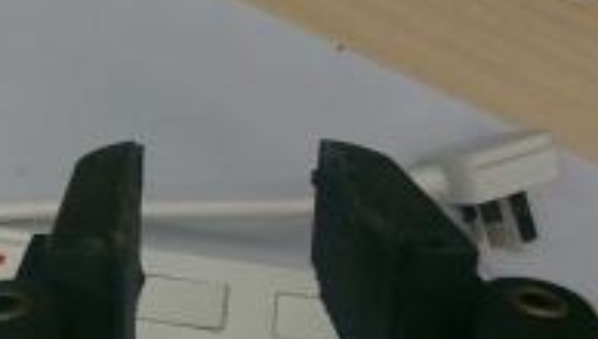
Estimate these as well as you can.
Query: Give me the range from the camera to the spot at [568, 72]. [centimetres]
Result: 31.4 cm.
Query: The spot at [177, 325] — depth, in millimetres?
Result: 197 mm.
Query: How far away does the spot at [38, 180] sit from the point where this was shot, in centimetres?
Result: 23.3 cm.
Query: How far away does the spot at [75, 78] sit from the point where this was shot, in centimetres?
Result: 25.2 cm.
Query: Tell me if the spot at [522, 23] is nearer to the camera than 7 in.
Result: No.
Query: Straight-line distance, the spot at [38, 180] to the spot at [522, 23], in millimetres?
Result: 222 mm.
